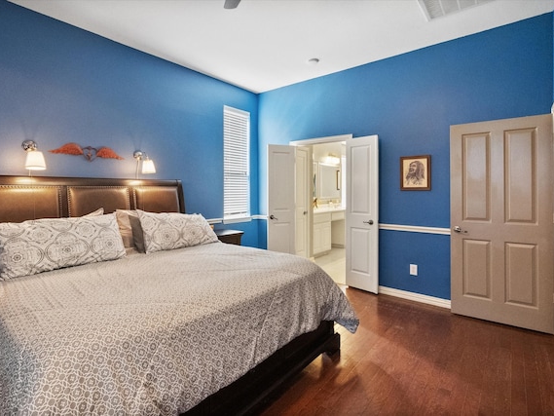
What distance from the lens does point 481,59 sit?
3.36m

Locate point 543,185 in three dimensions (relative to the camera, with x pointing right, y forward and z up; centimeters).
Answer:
(245, 295, 21)

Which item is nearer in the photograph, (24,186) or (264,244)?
(24,186)

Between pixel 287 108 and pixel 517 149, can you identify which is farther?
pixel 287 108

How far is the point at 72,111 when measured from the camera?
306 cm

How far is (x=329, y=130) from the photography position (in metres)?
4.53

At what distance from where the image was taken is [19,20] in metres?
2.73

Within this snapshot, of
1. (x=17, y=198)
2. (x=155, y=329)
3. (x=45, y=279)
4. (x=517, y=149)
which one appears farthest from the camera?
(x=517, y=149)

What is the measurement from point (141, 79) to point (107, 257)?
226 centimetres

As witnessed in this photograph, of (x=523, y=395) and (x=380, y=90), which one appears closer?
(x=523, y=395)

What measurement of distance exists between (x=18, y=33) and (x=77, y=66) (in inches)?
19.0

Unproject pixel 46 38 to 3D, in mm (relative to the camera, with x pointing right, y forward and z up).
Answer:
(-2154, 2881, 1580)

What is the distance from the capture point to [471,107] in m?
3.43

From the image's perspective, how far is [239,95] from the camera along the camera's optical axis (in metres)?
4.97

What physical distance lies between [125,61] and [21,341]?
10.5 feet

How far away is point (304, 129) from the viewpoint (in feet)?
15.8

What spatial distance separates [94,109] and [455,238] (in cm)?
404

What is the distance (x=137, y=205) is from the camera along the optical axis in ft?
11.1

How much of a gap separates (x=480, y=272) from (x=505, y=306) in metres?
0.37

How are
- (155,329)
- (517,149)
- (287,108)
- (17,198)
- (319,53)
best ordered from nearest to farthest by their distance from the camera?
(155,329), (17,198), (517,149), (319,53), (287,108)

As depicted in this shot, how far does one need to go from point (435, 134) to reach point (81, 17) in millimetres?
3861

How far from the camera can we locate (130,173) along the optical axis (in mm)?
3562

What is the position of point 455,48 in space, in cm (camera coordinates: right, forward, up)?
(196, 351, 176)
